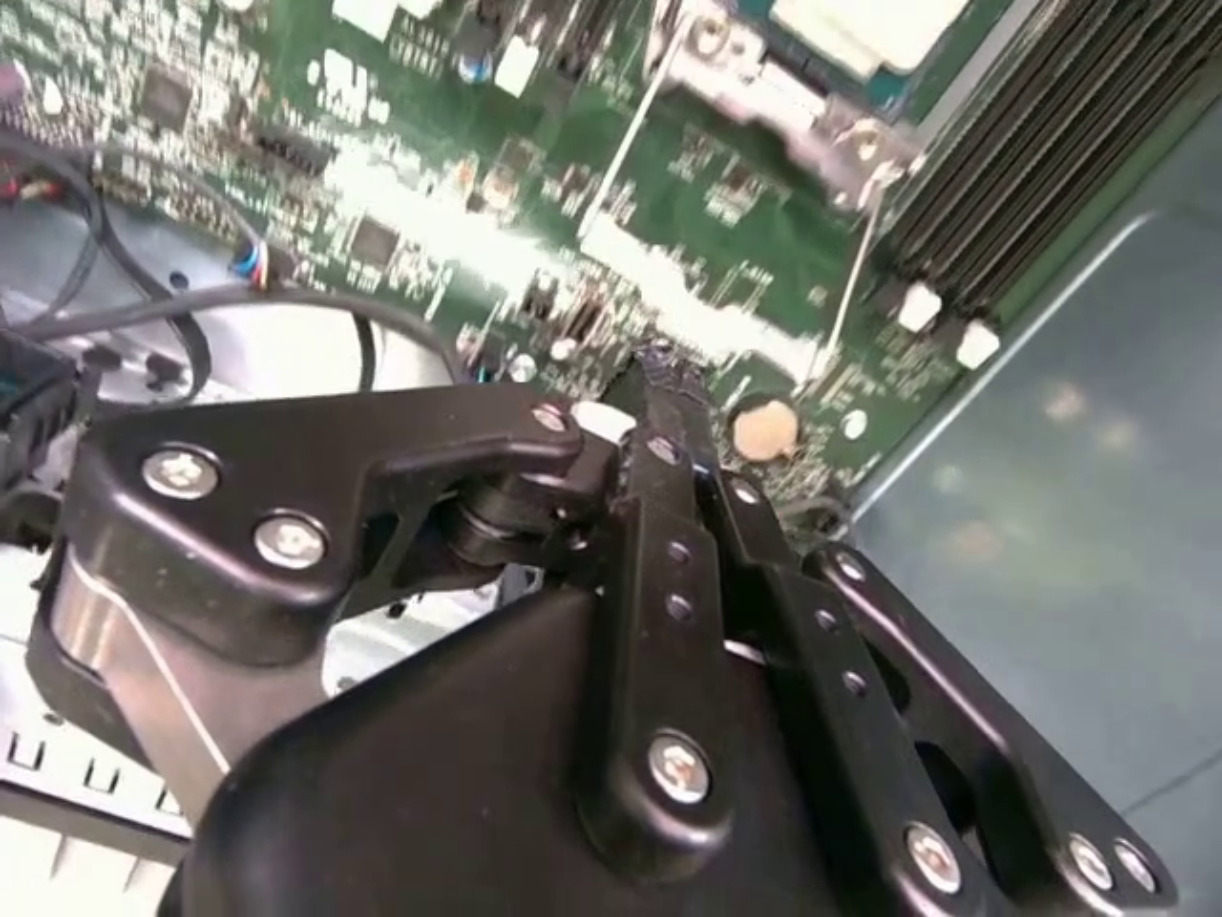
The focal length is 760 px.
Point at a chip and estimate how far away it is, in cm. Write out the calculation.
Pixel: (167, 90)
Opposite edges: (158, 125), (171, 74)
Size in pixels = sqrt((171 - 158)**2 + (125 - 74)**2) = 53 px
Actual size ~ 1.3 cm
Distance from the camera = focal length * actual size / size in pixels = 760 * 1.3 / 53 = 18.6 cm
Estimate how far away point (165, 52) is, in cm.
17.9
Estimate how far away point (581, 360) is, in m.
0.22
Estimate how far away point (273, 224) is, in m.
0.20
